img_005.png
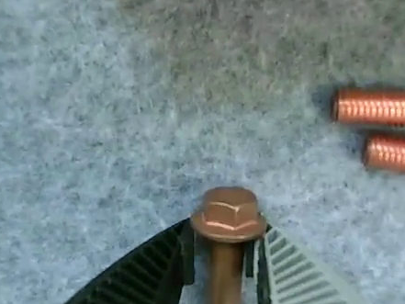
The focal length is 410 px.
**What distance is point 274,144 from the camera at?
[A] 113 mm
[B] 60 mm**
A

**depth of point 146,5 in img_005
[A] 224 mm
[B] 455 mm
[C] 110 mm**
C

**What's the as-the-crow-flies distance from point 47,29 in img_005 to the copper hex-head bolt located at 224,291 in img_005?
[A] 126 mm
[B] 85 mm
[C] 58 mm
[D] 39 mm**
B

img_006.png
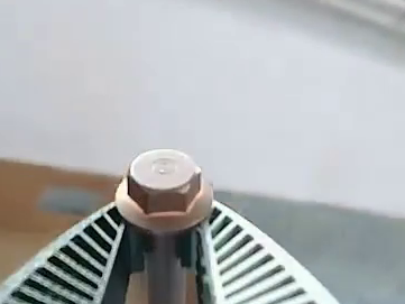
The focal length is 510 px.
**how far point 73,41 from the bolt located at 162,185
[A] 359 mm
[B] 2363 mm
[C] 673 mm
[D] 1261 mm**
A

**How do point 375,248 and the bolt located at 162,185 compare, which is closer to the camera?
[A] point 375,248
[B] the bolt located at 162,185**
B

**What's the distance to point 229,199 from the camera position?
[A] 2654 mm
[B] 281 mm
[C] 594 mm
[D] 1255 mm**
C

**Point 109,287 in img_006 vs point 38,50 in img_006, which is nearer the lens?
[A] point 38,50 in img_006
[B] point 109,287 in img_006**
B

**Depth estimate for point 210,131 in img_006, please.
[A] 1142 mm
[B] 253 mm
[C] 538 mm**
C

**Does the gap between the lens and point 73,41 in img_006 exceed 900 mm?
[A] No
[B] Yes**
A

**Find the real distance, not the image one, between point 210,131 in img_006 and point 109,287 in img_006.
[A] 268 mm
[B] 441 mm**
B

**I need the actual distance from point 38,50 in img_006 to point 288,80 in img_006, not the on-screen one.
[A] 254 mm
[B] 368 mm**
A

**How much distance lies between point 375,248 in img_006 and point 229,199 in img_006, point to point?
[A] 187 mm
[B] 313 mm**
A

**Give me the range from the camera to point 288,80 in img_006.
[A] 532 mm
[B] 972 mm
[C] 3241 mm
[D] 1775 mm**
A

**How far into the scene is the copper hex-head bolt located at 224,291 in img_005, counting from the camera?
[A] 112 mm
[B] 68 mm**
A

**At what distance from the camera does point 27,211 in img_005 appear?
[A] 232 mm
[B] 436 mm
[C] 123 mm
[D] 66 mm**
C

